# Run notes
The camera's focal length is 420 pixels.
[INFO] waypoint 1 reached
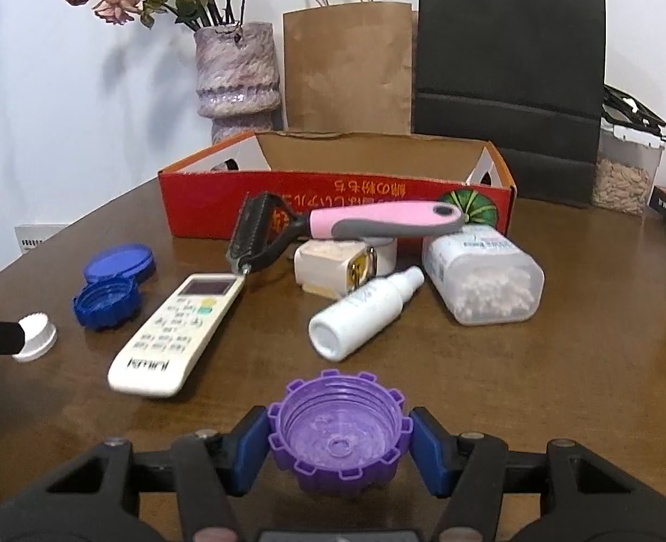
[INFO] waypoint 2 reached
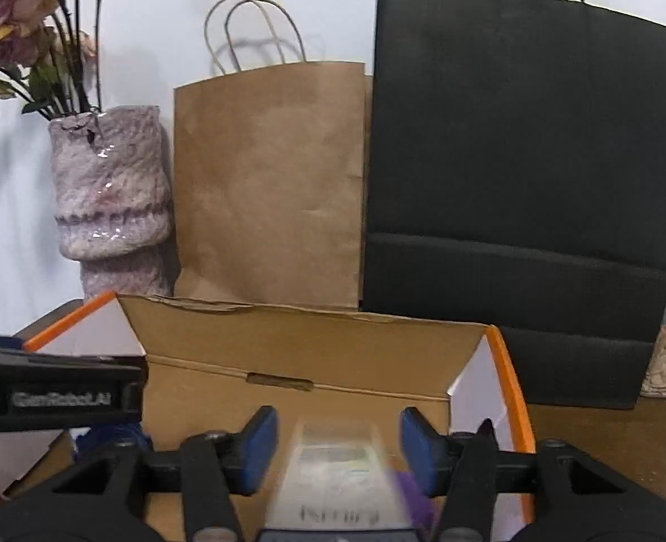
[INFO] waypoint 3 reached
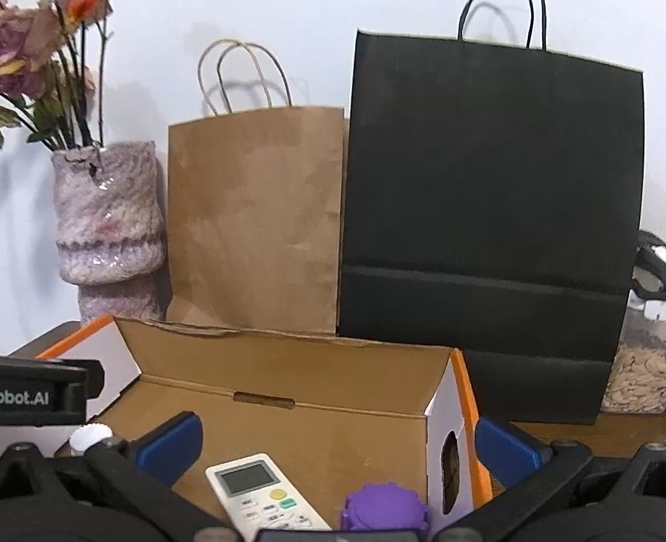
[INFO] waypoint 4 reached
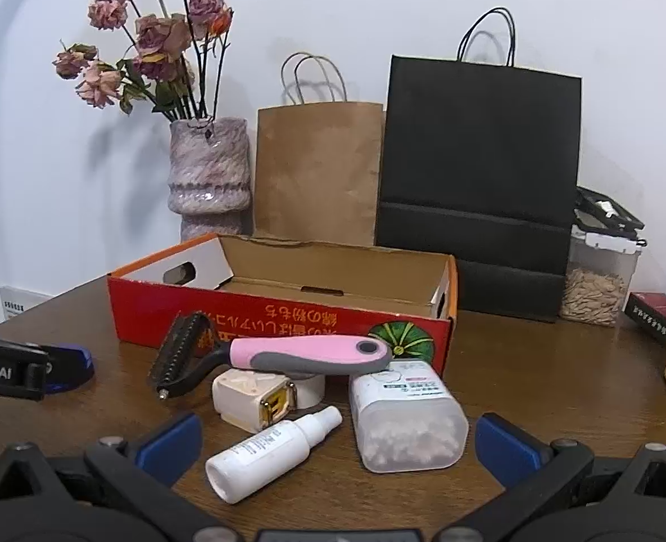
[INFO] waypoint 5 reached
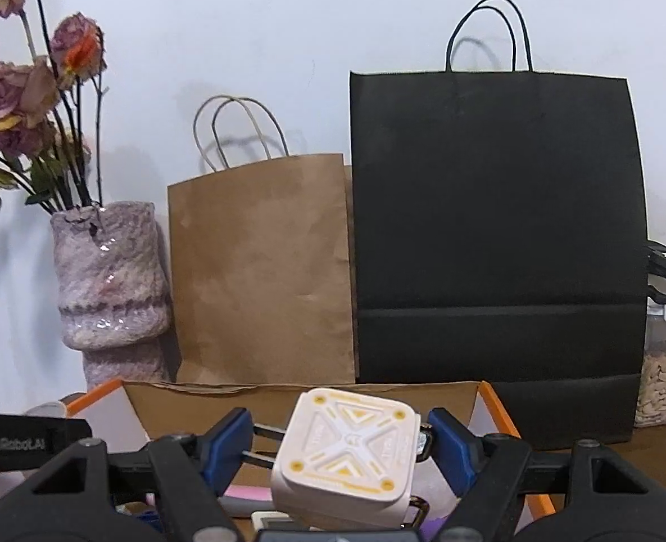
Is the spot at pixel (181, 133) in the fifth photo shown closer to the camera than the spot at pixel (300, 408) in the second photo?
No
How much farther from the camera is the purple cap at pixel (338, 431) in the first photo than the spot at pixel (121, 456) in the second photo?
5.7 cm
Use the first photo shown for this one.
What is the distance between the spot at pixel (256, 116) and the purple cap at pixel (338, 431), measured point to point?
57.3 cm
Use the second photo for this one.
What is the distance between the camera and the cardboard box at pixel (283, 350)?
32.9 cm
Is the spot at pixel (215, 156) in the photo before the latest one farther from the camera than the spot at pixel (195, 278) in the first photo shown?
Yes
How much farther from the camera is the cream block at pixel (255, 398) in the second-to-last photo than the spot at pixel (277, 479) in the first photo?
9.3 cm
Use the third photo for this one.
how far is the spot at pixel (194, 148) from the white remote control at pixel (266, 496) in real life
35.0 cm
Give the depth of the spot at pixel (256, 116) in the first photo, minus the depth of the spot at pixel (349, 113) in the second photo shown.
27.1 cm
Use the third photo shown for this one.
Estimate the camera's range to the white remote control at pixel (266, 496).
22.5 cm
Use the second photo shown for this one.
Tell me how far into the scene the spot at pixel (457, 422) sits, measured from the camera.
27.0 cm
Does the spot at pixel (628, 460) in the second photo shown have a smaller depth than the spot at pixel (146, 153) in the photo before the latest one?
Yes
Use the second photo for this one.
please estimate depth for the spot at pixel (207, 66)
40.8 cm
